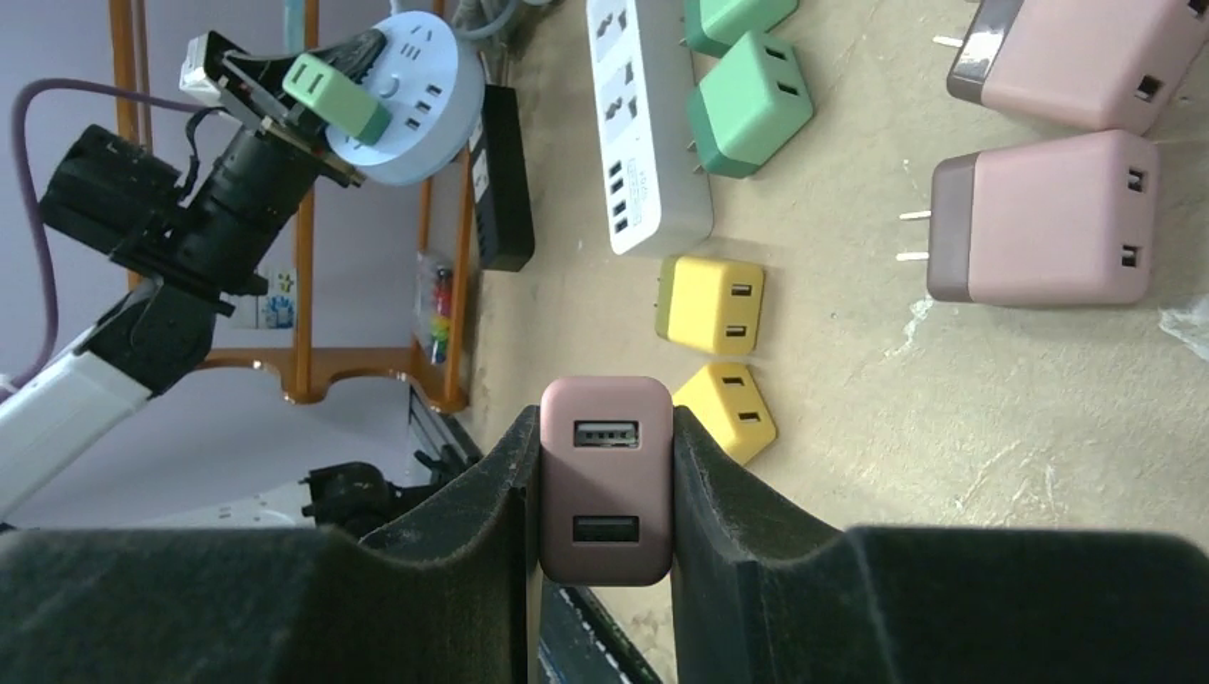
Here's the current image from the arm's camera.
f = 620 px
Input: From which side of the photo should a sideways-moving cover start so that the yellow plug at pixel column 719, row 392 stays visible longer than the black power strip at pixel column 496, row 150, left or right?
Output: Left.
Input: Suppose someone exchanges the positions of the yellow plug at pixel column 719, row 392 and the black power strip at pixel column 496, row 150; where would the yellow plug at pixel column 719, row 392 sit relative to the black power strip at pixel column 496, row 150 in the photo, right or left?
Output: Left.
